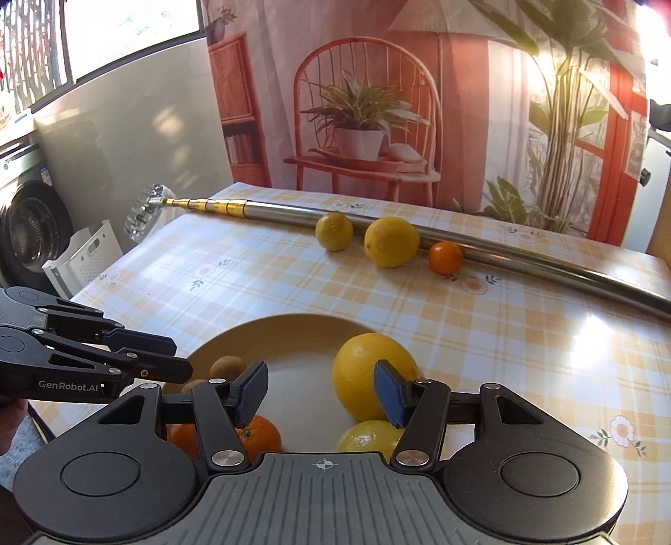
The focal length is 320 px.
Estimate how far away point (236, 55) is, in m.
0.729
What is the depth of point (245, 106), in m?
0.839
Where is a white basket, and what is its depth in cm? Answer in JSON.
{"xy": [84, 256], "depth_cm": 92.0}
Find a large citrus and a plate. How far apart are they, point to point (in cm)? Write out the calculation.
Large citrus: at (365, 373), depth ≈ 18.0 cm
Plate: at (302, 336), depth ≈ 25.8 cm
Difference in the image plane ≈ 4.3 cm
Depth difference = 25.8 − 18.0 = 7.8 cm
Straight-line distance = √(difference in the image plane² + depth difference²) = √(4.3² + 7.8²) = 8.9 cm
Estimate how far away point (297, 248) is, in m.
0.400
